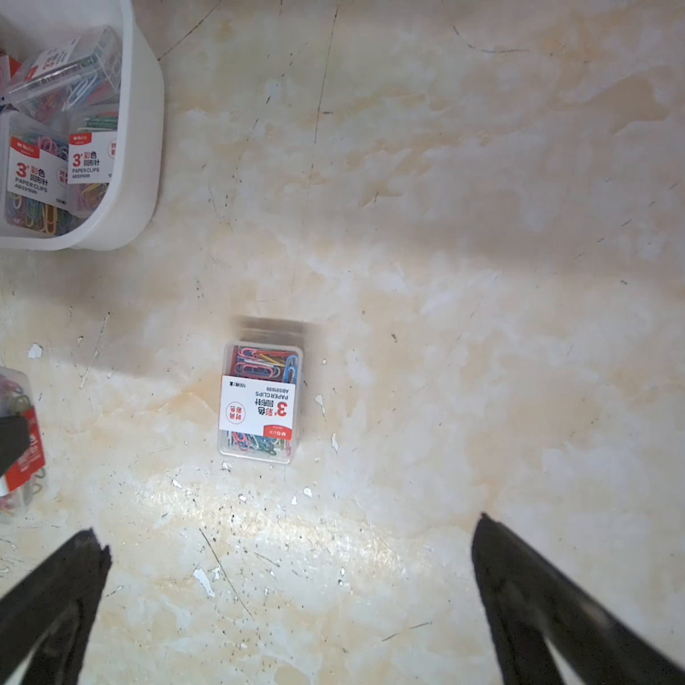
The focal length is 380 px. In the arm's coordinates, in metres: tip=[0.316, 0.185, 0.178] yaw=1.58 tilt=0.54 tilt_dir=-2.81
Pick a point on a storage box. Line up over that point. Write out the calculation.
Storage box: at (147, 118)
Going straight down, the gripper lands at: (336, 424)
Gap right in the image ≈ -0.117 m
Gap up in the image ≈ 0.182 m
Image right, in the arm's axes = (cos(yaw), sin(yaw)) = (cos(1.58), sin(1.58)) = (-0.009, 1.000)
Image up, in the arm's axes = (-sin(yaw), cos(yaw)) = (-1.000, -0.009)
Move = gap right × image right + gap up × image up = -0.117 × (-0.009, 1.000) + 0.182 × (-1.000, -0.009) = (-0.181, -0.119) m
New position = tip + move = (0.316, 0.185) + (-0.181, -0.119) = (0.135, 0.066) m
Length of the move = √((-0.181)² + (-0.119)²) = 0.217 m
Lined up already (within 0.02 m)? 0.217 ≥ 0.02, so no
